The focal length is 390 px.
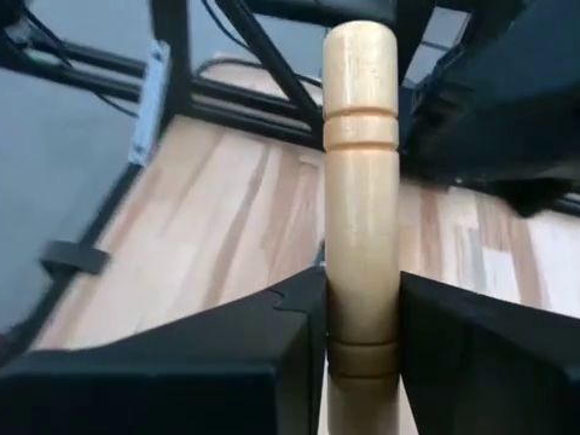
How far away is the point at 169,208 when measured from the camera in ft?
1.557

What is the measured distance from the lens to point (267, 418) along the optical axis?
0.114 feet

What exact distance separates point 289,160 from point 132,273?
0.250m

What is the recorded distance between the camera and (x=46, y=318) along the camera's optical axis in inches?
15.03

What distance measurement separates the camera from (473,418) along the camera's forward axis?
5.5 cm

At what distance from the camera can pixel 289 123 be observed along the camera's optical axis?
0.576m

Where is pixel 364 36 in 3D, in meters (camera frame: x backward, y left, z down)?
(-0.079, -0.015, -0.037)

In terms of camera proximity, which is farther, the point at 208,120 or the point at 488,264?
the point at 208,120

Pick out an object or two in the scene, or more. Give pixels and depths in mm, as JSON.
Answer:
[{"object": "trowel handle", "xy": [359, 181], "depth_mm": 81}]

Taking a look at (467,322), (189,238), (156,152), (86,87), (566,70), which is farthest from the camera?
(86,87)

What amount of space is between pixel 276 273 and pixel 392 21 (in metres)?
0.574

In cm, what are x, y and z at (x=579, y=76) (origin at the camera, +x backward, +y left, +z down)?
(-7.7, -6.1, -3.0)

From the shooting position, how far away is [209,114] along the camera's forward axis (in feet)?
1.861

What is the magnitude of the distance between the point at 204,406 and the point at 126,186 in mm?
490

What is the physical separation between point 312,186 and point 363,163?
1.462 ft

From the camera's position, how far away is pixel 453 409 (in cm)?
6.1

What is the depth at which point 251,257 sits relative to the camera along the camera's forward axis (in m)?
0.449

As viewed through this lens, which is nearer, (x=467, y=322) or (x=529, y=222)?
(x=467, y=322)
